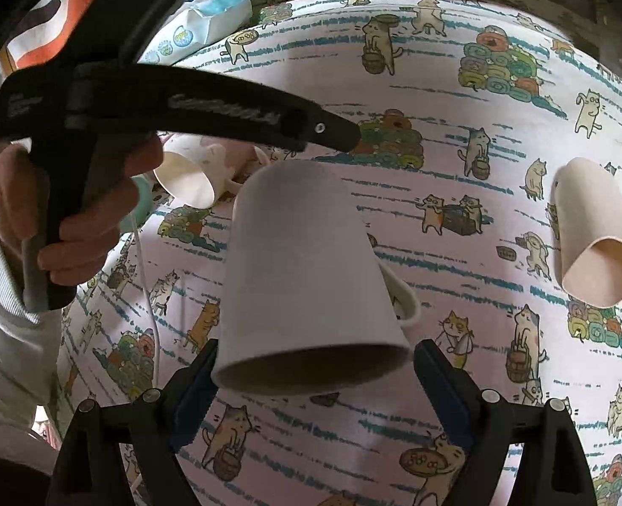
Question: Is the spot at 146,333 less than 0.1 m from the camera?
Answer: No

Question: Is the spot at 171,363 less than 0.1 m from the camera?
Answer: No

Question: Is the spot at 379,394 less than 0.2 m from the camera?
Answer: Yes

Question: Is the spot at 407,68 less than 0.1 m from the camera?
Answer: No

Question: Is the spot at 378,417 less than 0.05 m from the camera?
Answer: No

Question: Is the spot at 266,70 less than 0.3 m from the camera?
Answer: Yes

